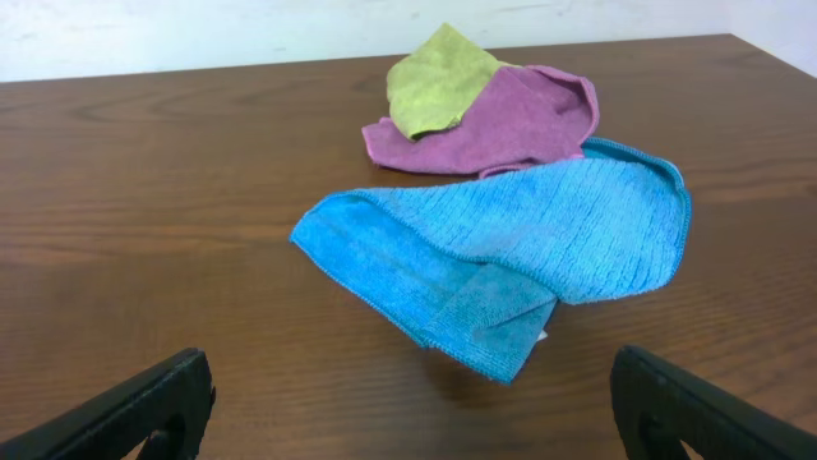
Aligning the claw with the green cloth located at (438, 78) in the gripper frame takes three centimetres to the right and three centimetres up.
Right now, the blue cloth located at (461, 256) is twenty centimetres from the gripper tips.
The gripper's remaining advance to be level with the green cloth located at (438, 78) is thirty-nine centimetres.
